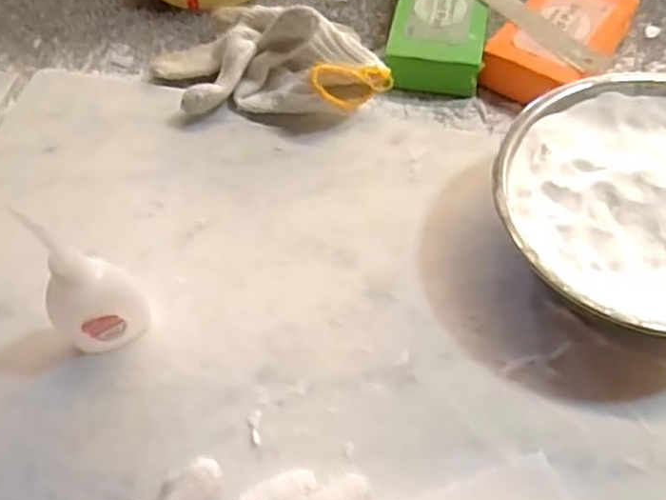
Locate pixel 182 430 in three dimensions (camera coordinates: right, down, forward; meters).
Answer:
(-0.073, 0.087, 0.328)

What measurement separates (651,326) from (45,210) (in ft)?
1.05

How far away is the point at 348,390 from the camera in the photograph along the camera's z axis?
33.6cm

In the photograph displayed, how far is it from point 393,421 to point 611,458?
0.318 feet

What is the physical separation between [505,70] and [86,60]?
11.47 inches

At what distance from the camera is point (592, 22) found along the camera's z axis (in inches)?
17.38

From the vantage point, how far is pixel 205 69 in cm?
45.9

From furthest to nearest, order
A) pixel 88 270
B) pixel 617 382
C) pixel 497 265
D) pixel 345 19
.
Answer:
pixel 345 19
pixel 497 265
pixel 617 382
pixel 88 270

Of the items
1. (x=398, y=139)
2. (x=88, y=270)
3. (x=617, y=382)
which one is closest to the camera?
(x=88, y=270)

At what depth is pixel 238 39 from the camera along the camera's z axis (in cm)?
44.2

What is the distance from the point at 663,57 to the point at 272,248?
0.957 feet

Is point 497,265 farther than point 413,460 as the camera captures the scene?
Yes

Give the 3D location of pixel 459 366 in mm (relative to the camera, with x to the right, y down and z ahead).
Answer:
(61, 57, 341)

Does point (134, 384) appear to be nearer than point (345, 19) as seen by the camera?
Yes

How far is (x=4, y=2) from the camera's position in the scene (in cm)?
52.8

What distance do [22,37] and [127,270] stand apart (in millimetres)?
247

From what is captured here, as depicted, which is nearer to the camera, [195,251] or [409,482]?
[409,482]

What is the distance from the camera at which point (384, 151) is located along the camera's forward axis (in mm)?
417

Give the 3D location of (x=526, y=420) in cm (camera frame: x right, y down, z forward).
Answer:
(8.9, 7.8, 32.4)

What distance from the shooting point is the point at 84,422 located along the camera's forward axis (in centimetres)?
33.1

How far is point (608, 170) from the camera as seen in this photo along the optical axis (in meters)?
0.34

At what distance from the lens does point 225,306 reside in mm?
362

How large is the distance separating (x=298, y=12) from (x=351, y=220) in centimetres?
12.8
